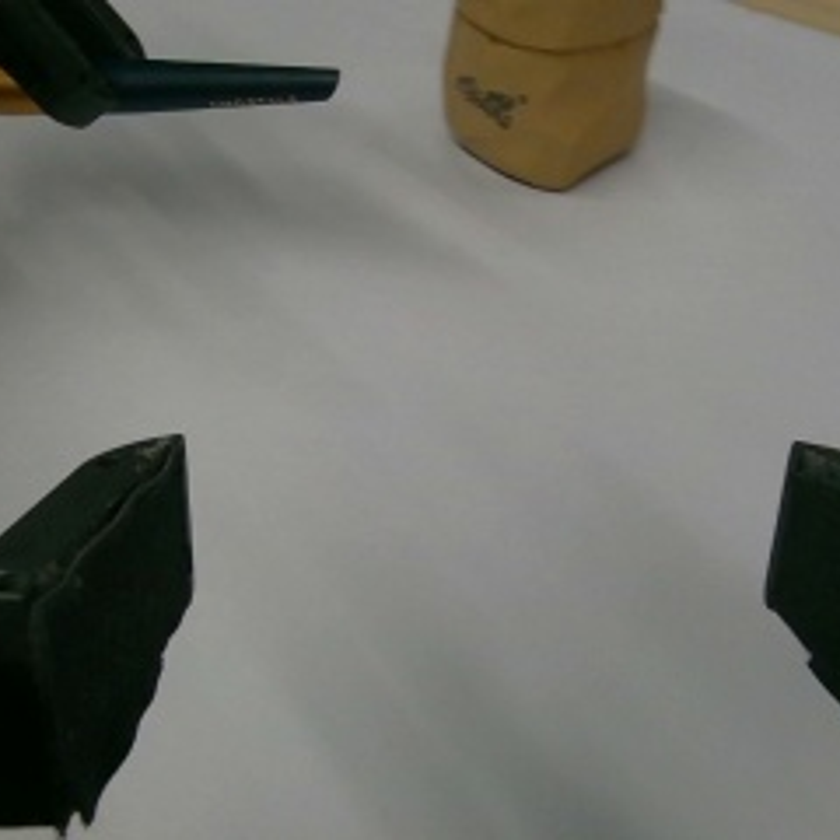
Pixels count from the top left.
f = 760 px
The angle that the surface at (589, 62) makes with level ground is 89°.
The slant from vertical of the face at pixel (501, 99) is 3°.
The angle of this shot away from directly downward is 39°.
